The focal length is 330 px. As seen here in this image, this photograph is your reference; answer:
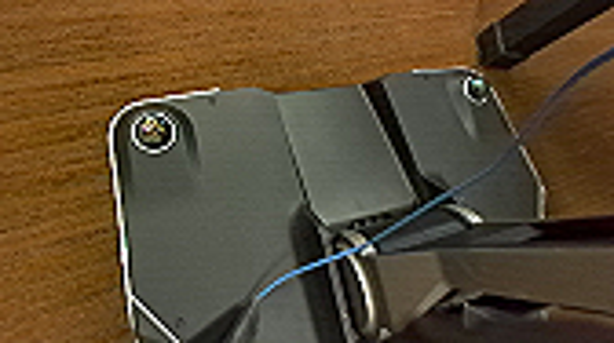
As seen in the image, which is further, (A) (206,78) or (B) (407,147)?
(A) (206,78)

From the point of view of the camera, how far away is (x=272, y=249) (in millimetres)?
417

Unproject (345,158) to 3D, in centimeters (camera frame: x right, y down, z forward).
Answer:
(6.1, -2.0, 52.5)

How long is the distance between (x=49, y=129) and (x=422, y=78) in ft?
2.146

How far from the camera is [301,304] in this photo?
400 millimetres

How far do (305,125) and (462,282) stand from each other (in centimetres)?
34.4

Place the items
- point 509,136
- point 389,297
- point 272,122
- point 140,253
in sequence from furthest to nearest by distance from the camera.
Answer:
point 509,136 > point 272,122 > point 140,253 > point 389,297

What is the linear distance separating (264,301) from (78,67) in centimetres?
63.0

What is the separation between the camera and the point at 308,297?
404 mm

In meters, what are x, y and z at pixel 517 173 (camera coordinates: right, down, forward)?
(0.367, 0.003, 0.578)

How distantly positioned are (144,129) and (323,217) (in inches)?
10.35

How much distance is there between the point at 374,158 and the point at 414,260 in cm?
25.4

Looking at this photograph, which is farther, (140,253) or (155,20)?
(155,20)

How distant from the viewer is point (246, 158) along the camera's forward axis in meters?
0.452

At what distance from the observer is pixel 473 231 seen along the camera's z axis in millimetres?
341

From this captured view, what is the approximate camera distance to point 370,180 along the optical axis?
0.518 metres

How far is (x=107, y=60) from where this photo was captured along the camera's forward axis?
67.2 cm

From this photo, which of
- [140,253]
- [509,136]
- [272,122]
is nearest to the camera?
[140,253]

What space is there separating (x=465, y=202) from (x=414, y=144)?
0.122 metres

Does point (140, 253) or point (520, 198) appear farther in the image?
point (520, 198)

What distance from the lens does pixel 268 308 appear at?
0.393 m

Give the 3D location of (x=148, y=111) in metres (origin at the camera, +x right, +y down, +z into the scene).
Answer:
(-0.205, -0.078, 0.429)

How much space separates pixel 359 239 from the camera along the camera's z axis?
1.209 feet
